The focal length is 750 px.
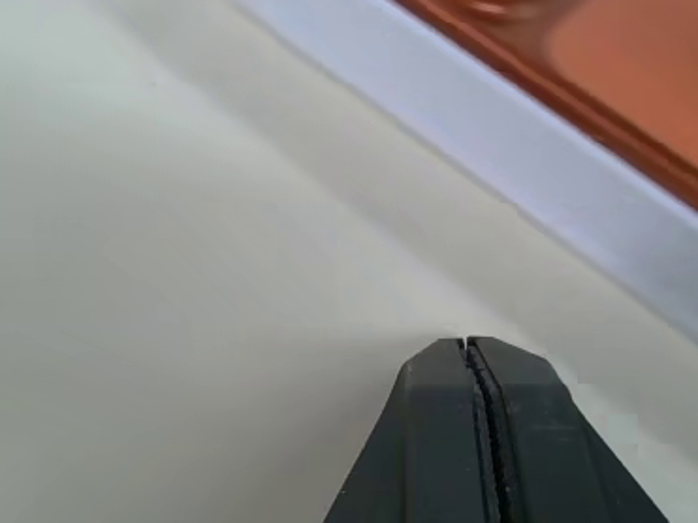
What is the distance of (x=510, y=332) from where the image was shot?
10.9cm

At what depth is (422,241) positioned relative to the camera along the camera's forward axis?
11.5 centimetres

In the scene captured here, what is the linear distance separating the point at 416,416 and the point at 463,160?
62 mm

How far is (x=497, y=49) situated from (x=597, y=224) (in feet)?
0.101

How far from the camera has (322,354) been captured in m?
0.102

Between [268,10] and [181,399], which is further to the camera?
[268,10]

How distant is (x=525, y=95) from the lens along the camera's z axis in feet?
0.362

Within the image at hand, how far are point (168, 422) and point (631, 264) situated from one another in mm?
72

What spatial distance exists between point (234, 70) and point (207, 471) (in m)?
0.069

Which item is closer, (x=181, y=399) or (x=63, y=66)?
(x=181, y=399)

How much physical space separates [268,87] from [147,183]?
2.8 cm

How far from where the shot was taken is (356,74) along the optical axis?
127 mm

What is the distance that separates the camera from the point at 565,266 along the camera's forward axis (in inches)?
4.62

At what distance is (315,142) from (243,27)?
2.8cm

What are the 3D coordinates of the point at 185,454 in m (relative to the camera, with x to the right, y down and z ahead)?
(-0.020, 0.024, 0.090)

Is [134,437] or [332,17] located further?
[332,17]

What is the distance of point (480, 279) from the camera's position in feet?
0.371

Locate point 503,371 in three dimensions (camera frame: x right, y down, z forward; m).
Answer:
(0.018, 0.013, 0.085)

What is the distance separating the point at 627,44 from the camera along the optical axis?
0.397 ft

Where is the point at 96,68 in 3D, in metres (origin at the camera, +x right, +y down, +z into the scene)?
(-0.040, -0.031, 0.122)

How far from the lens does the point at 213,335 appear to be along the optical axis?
0.101 m
